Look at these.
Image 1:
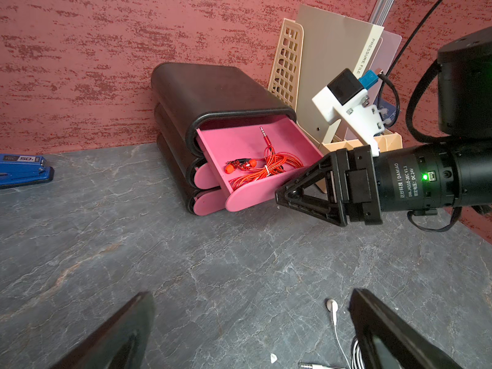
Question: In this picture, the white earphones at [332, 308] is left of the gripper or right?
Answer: right

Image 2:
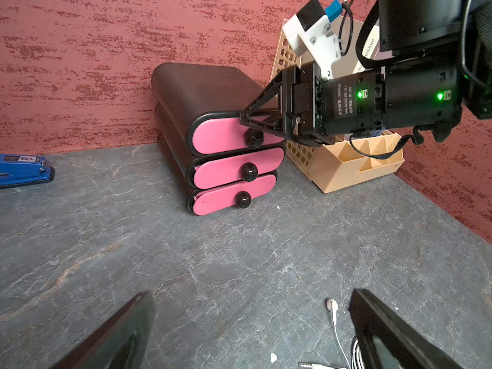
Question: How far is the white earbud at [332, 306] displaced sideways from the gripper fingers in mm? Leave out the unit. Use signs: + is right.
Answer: 117

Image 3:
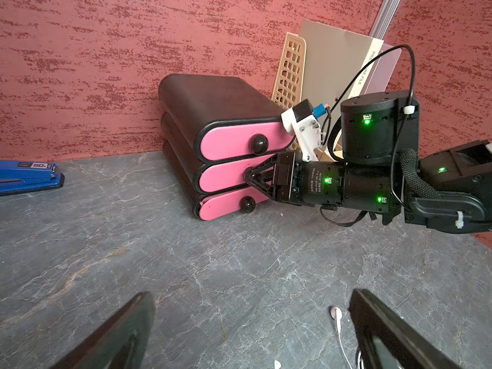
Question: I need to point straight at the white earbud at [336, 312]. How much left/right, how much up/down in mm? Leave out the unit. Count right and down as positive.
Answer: (123, 207)

